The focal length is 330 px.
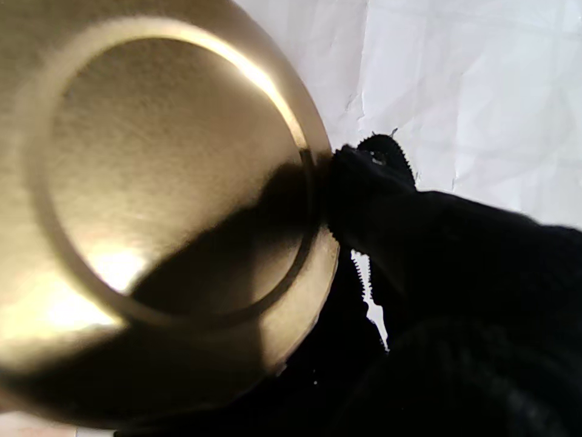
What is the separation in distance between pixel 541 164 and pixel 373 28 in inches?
7.87

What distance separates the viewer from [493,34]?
11.19 inches

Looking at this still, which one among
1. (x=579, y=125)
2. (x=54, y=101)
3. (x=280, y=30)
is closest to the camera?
(x=54, y=101)

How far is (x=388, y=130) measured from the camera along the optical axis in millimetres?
296

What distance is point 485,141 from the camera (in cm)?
27.7

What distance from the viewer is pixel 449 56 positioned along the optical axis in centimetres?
29.1

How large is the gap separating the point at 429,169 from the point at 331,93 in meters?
0.117

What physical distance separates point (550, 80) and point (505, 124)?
58mm

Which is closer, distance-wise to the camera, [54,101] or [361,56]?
[54,101]

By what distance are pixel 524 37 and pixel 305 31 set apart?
0.678 ft

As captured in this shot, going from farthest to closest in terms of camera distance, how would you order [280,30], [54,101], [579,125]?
[280,30] → [579,125] → [54,101]

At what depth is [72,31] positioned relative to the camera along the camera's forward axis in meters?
0.067

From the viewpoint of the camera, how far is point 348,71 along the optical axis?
0.311 m

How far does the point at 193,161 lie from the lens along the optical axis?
81 mm

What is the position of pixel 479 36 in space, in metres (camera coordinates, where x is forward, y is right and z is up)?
(0.286, 0.176, 0.171)

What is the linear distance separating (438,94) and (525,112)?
7.9 cm

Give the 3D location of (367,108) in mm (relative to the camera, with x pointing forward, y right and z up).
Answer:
(303, 72, 103)

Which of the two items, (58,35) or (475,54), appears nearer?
(58,35)

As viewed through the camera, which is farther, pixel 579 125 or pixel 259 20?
pixel 259 20

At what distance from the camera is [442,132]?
0.938 feet

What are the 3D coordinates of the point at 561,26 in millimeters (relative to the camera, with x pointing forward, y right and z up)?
(272, 250, 178)

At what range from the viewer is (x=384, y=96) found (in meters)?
0.301

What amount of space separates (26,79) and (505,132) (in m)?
0.323
